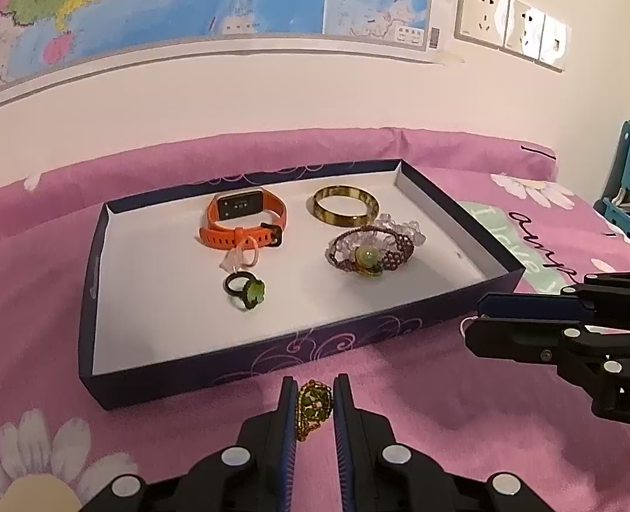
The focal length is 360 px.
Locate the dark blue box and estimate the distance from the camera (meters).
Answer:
(251, 369), 0.183 meters

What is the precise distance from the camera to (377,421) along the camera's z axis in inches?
3.50

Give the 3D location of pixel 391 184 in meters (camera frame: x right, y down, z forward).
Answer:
(0.082, -0.079, 0.379)

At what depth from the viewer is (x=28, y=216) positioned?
0.989 feet

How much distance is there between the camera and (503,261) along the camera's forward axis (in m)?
0.257

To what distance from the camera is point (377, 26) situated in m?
0.349

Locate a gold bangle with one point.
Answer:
[346,205]

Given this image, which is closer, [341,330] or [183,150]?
[341,330]

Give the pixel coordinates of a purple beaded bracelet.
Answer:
[371, 255]

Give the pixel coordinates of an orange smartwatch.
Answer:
[242, 220]

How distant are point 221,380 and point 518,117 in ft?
1.862

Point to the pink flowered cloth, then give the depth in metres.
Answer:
(426,398), 0.184 metres

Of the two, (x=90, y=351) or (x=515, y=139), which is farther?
(x=515, y=139)

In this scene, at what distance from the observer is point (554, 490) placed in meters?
0.131

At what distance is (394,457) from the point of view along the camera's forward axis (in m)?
0.072

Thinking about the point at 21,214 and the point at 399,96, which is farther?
the point at 399,96

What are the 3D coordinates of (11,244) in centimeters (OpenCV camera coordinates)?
(-29.6, -2.2, 25.8)

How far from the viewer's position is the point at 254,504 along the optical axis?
0.205 feet

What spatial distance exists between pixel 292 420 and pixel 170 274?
0.184m

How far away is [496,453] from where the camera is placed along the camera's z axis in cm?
15.4

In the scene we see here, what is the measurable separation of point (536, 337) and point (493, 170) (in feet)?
1.451

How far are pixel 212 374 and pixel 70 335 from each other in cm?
11.3

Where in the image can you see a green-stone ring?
[247, 288]
